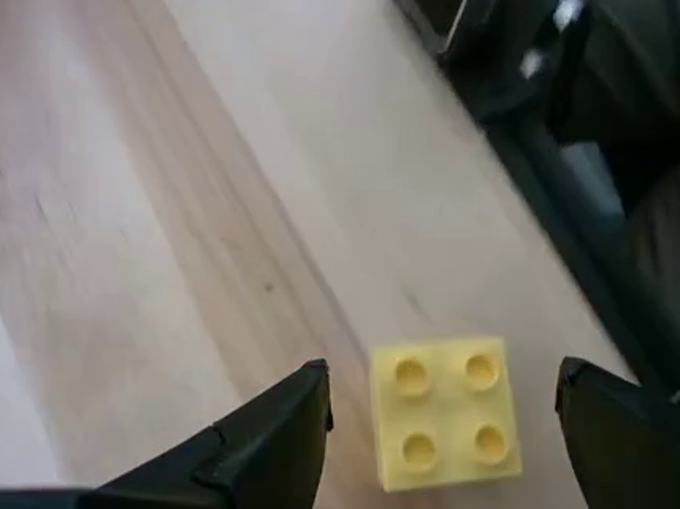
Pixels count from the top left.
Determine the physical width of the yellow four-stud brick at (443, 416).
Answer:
1.3 inches.
